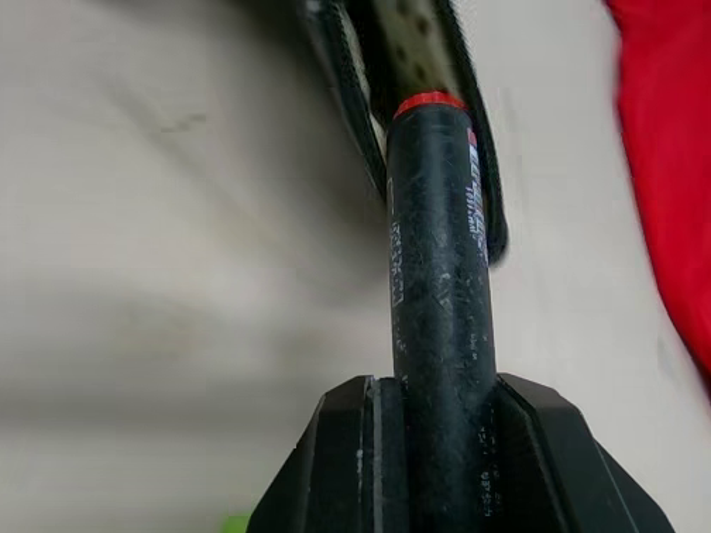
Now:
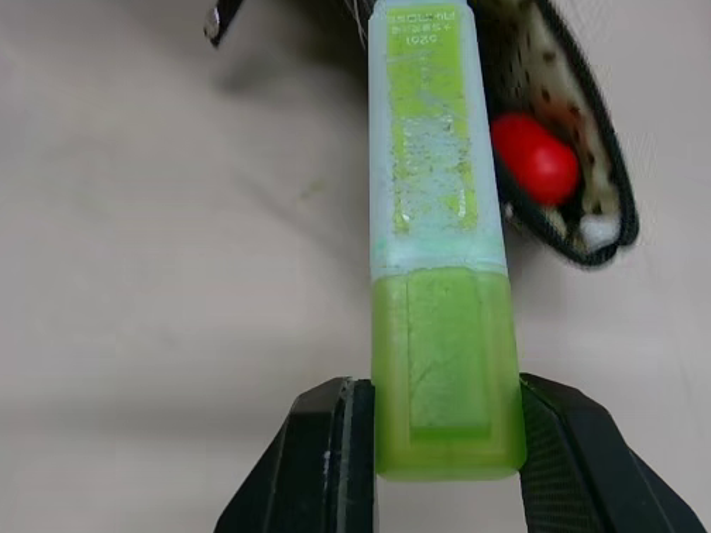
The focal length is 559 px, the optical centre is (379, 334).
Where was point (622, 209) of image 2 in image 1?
moved
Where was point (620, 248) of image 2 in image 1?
moved
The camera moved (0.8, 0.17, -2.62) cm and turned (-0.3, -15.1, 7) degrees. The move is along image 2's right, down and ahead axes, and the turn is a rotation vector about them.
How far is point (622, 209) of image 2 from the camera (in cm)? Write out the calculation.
In image 1: it moved, so can't triangulate
Depth ≈ 17.3 cm
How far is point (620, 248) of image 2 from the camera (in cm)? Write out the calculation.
In image 1: it moved, so can't triangulate
Depth ≈ 17.4 cm
